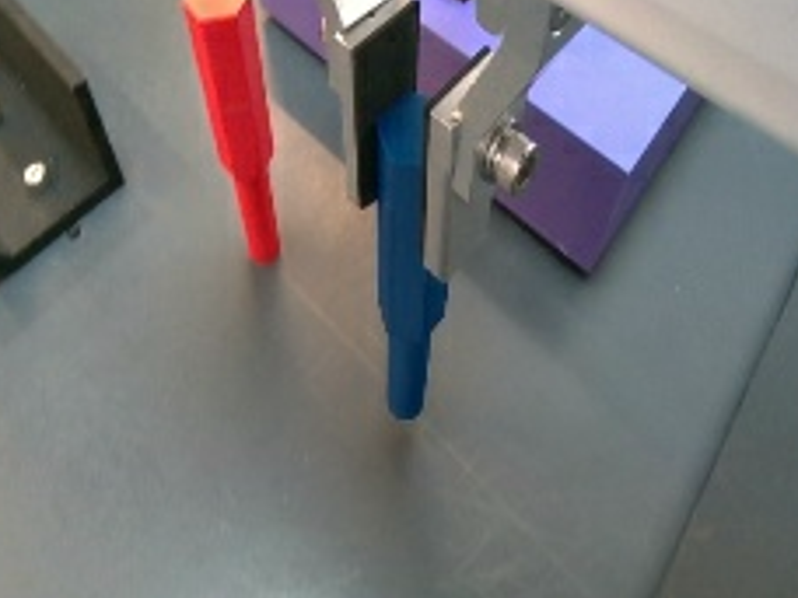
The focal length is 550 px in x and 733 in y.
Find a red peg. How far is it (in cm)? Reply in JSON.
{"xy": [218, 12], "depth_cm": 17.4}
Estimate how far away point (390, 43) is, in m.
0.14
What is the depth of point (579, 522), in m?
0.21
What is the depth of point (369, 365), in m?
0.24
